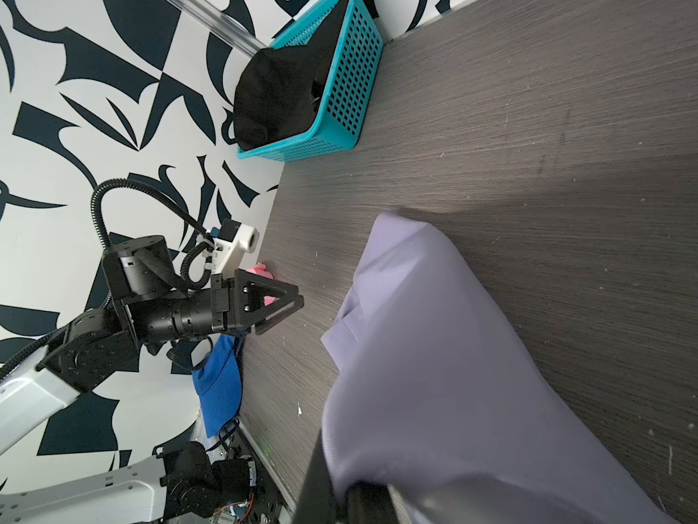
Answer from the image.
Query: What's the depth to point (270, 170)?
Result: That's 840 mm.
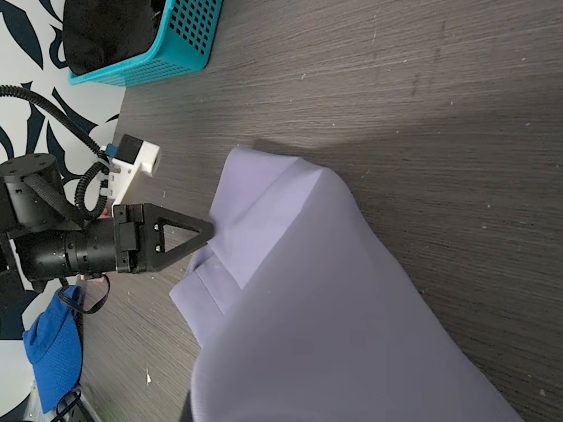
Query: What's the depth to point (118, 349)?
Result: That's 557 mm.
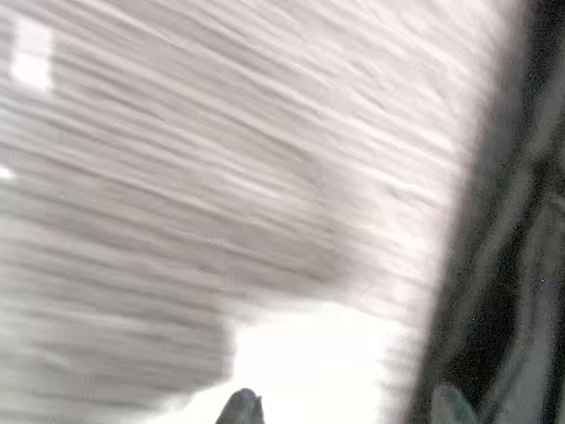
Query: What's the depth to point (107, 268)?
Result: That's 99 mm.
